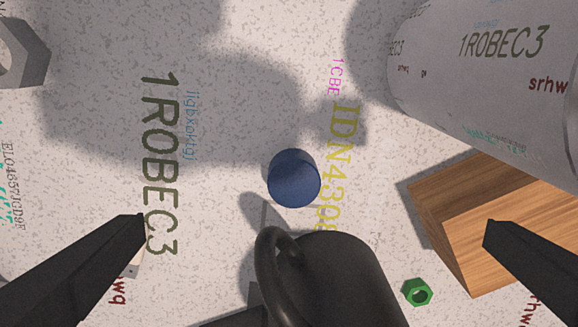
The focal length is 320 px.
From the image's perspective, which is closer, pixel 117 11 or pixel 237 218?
pixel 117 11

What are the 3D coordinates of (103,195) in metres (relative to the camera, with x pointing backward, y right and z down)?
(-0.194, -0.111, 0.019)

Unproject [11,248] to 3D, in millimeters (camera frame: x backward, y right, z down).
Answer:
(-204, -175, 54)

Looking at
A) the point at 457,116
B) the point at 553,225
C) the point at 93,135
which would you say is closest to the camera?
the point at 457,116

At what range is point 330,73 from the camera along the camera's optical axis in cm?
17.5

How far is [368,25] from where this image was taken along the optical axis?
0.167 metres

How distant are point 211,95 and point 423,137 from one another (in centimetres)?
12.3

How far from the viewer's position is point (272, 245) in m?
0.146

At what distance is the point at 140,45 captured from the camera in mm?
167

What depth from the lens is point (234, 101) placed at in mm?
178

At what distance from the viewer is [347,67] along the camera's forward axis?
0.174 metres

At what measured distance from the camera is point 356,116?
18.2 centimetres

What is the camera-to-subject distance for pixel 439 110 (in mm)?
121

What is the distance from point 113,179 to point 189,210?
4.7 cm

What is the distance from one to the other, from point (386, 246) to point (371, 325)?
0.273 feet

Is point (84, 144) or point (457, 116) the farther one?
point (84, 144)

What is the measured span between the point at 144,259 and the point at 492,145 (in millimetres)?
202
